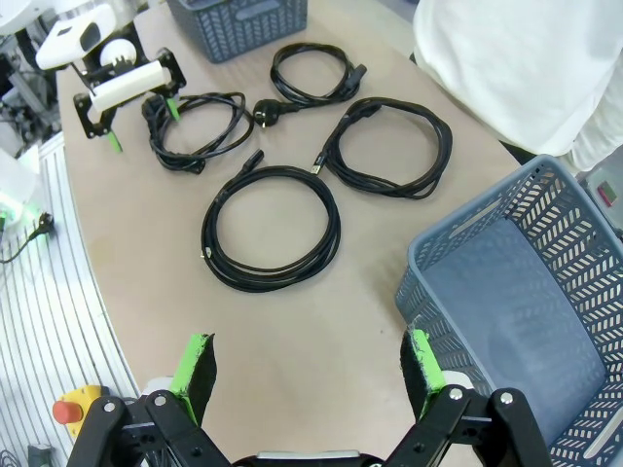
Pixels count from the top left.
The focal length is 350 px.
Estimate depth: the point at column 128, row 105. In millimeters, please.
531 mm
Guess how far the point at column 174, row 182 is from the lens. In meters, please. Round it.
0.46 m
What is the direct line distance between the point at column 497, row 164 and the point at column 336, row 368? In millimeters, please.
359 mm
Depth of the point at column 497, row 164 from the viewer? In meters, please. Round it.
0.46 m
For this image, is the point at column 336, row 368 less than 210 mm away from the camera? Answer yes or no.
no
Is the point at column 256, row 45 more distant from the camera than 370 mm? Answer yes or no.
yes
